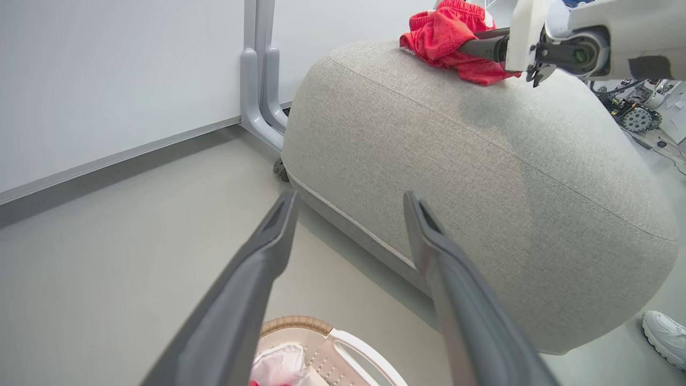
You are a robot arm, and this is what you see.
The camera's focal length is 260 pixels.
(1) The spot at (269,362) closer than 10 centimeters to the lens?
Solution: no
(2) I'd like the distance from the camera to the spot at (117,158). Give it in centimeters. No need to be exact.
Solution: ~46 centimeters
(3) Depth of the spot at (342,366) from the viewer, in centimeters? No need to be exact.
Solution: ~28 centimeters
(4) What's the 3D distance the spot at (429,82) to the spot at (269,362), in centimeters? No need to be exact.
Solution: ~39 centimeters
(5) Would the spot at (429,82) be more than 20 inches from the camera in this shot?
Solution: no
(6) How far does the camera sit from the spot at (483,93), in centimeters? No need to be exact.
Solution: ~35 centimeters
